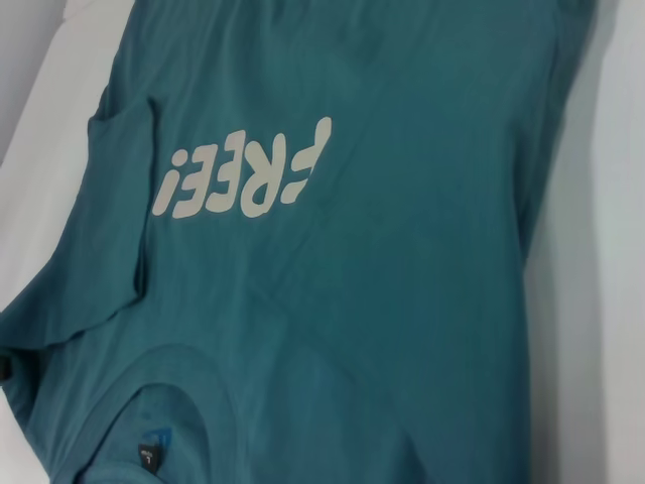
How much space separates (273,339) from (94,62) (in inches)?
19.97

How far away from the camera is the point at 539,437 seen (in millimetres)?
212

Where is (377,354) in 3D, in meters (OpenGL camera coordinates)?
(0.020, -0.046, -0.255)

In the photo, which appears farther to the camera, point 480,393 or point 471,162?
point 471,162

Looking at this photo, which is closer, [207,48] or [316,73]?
[316,73]

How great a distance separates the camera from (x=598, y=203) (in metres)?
0.22

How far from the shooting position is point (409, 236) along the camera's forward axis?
0.871 feet

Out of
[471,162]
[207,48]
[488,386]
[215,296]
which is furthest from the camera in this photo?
[207,48]

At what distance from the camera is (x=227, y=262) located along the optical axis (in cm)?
36.3

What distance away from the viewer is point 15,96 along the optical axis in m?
0.88

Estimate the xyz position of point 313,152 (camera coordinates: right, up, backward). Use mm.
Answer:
(-8, 51, -338)

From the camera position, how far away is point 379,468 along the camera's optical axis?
0.778 feet

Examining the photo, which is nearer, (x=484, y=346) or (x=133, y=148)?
(x=484, y=346)

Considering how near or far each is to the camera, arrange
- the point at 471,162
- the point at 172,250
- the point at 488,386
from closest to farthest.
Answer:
the point at 488,386
the point at 471,162
the point at 172,250

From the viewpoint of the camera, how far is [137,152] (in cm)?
49.5

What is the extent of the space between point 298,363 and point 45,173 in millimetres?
505

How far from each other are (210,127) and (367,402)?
25.5cm

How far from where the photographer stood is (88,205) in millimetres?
526

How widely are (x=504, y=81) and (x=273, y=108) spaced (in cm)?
16.7

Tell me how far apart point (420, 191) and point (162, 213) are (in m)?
0.23

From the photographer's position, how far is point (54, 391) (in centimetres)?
47.2

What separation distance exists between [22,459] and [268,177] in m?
0.31

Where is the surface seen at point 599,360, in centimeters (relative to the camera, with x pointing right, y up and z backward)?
(9.0, -3.8, -20.5)
